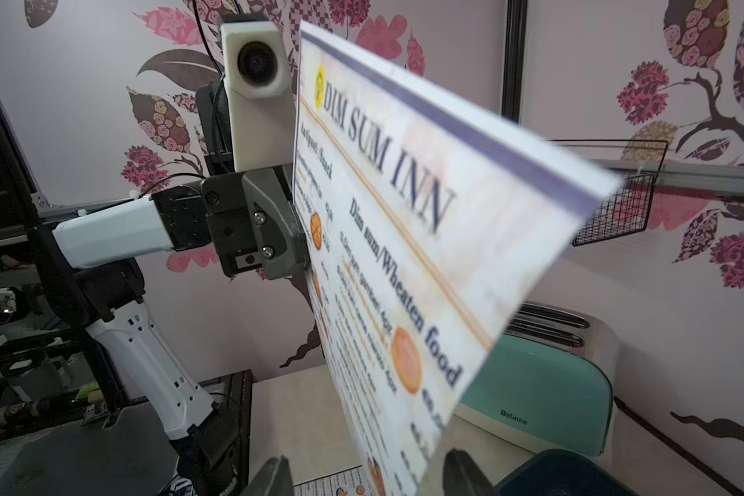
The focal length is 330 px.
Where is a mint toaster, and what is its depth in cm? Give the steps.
Pixel: (538, 396)
Endpoints: (521, 447), (580, 313)
Size in the image = sqrt((580 - 521)**2 + (447 - 313)**2) = 146 px
Real size ~ 24.1 cm
Distance from the camera = focal length * real size / size in the image = 330 * 24.1 / 146 = 54.5 cm
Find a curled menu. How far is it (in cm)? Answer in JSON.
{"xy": [443, 204], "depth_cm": 6.5}
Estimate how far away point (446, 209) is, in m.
0.064
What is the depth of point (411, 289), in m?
0.077
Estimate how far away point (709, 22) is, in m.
0.457
